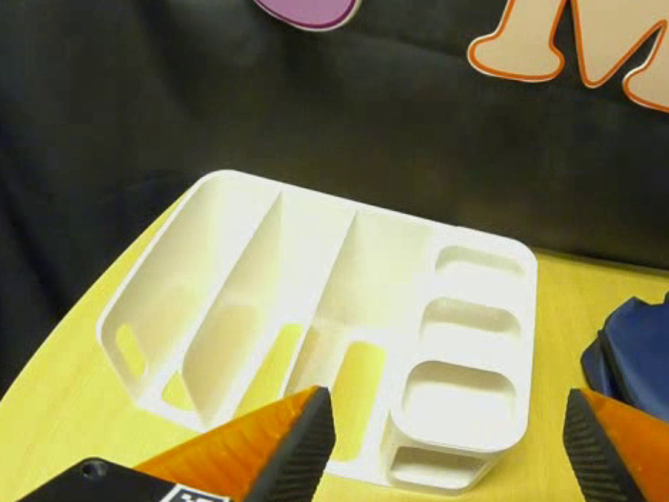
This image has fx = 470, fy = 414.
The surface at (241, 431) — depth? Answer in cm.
12.7 centimetres

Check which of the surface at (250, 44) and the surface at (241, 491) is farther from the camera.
The surface at (250, 44)

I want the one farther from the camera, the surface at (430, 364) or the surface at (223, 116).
The surface at (223, 116)

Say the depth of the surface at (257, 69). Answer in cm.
60.1 centimetres

